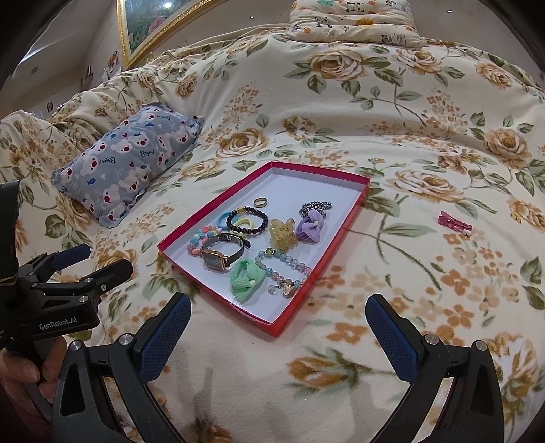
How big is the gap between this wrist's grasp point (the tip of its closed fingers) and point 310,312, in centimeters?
7.6

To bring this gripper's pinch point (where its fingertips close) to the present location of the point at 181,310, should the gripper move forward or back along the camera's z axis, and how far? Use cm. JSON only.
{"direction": "back", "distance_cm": 3.1}

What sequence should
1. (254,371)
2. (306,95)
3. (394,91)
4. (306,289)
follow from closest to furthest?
(254,371) → (306,289) → (394,91) → (306,95)

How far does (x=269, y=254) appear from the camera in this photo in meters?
0.255

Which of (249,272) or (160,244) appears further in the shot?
(160,244)

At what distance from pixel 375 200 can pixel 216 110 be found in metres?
0.651

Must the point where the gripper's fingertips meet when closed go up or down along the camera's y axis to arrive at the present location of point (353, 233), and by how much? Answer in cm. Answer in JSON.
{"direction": "up", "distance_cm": 3.7}

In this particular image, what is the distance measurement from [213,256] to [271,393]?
6.54 inches

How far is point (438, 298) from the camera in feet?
0.517

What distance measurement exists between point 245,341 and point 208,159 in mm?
619

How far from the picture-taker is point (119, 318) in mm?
189

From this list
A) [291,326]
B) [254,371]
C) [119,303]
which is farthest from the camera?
[119,303]

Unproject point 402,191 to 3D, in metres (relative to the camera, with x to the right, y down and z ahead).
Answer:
(0.221, -0.074, 0.315)

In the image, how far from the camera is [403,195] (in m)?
0.305

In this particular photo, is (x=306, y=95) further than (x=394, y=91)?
Yes

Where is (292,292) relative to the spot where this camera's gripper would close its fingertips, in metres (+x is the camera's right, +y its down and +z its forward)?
(0.016, 0.024, 0.080)

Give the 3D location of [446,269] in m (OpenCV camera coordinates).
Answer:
(0.198, 0.041, 0.184)

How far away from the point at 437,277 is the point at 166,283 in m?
0.327

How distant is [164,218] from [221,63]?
24.02 inches

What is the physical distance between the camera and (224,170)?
1.794 feet

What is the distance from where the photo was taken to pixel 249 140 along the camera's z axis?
24.34 inches

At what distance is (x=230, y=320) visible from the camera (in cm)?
19.1

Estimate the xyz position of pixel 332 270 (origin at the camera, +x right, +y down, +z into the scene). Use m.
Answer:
(0.061, 0.040, 0.223)

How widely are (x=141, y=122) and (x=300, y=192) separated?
25.63 inches

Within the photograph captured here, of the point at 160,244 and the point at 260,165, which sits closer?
the point at 160,244

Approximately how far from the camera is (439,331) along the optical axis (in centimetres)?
12.8

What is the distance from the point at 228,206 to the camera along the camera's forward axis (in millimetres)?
361
